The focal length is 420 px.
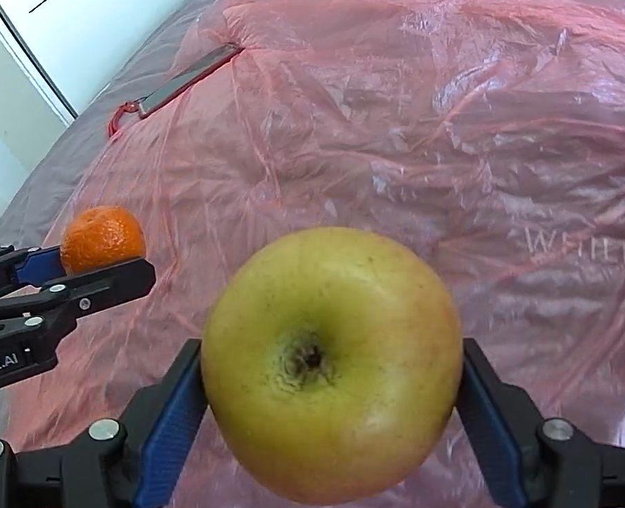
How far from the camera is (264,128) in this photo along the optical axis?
33.3 cm

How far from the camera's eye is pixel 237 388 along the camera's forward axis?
0.090 meters

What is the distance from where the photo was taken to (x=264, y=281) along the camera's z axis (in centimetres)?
9.6

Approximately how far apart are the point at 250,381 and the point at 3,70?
1.114 m

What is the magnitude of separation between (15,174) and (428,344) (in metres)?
1.617

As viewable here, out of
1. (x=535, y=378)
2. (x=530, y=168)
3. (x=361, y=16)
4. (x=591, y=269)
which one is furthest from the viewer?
(x=361, y=16)

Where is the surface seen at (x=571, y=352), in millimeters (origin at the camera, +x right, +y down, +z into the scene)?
(121, 48, 169)

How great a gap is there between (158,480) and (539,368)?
0.548ft

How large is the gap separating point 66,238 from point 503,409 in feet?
0.613

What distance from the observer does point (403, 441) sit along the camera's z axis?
0.269ft

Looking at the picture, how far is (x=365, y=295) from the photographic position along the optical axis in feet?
0.292

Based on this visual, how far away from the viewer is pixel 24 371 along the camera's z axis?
0.116 m

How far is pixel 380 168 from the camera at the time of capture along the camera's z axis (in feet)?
0.877

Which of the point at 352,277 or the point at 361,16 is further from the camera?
the point at 361,16

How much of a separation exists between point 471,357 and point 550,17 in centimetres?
33.9

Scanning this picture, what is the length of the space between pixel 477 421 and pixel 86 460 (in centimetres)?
8.3

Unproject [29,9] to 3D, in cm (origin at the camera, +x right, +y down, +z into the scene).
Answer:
(-66.5, -55.1, 69.6)

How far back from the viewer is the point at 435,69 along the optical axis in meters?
0.298

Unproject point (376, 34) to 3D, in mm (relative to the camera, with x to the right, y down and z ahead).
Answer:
(57, -199, 346)

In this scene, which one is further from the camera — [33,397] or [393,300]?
[33,397]

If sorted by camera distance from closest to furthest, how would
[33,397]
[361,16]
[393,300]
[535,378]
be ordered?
[393,300]
[535,378]
[33,397]
[361,16]

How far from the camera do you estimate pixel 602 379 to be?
6.00 inches

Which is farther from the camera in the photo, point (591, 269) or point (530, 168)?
point (530, 168)
